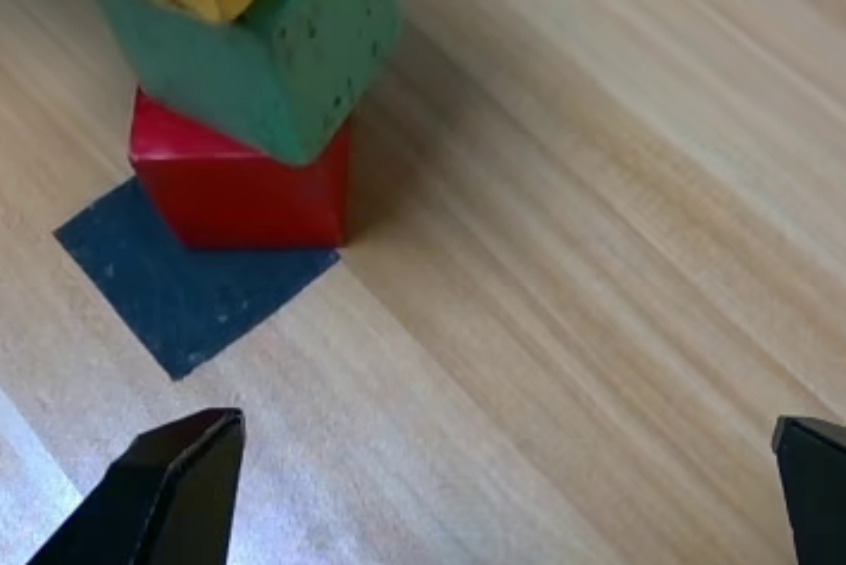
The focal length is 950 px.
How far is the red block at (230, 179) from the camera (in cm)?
19.9
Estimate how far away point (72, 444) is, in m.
0.211
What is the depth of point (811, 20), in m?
0.235
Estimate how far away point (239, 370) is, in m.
0.215
